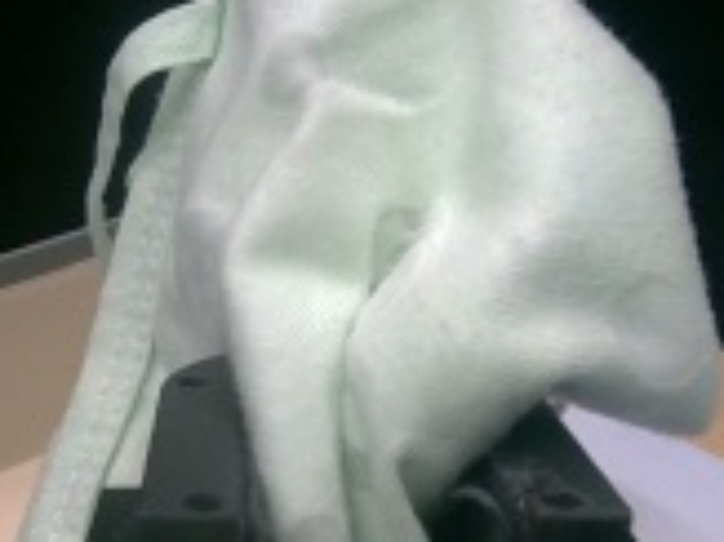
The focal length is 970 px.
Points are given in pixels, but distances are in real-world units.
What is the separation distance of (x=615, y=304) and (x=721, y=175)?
4.928 ft

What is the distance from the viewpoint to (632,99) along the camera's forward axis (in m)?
0.089

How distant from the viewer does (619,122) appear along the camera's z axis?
0.288 feet

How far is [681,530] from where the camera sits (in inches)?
13.46

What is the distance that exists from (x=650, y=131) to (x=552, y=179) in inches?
0.41

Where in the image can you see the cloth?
(428, 259)

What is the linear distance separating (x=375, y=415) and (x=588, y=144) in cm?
2.9

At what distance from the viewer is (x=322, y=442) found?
8.3 centimetres

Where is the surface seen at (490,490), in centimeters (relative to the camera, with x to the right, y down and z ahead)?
(1.1, 1.8, 8.1)

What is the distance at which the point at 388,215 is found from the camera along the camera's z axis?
9.1 centimetres

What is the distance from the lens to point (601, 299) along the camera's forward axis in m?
0.083

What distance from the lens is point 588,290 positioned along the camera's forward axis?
83 millimetres

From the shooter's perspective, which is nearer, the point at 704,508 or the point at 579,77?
the point at 579,77

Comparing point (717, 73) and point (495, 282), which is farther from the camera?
point (717, 73)

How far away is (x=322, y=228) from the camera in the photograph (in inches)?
3.58

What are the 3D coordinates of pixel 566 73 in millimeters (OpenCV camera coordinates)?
(18, -17, 90)

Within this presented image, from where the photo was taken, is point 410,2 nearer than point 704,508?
Yes
